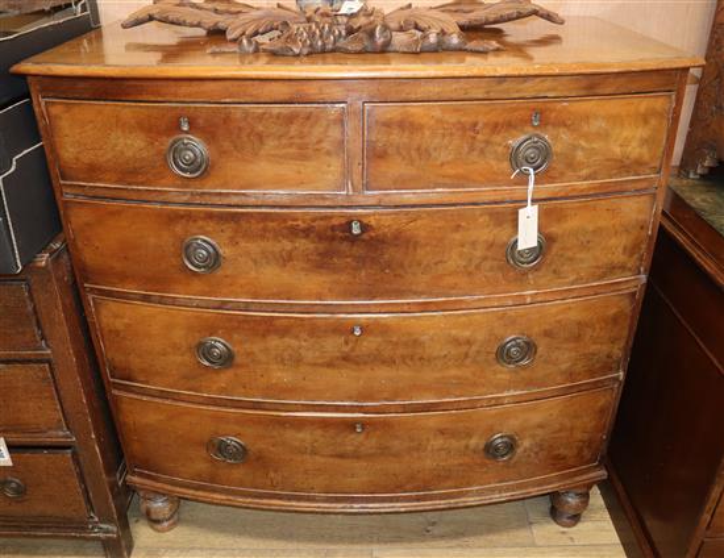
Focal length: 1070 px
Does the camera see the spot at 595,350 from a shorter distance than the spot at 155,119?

No.

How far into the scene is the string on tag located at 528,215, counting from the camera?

It's 1.78 m away.

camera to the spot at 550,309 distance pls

Close to 1.91 m.

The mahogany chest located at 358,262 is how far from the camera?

I'd estimate 1.81 m.

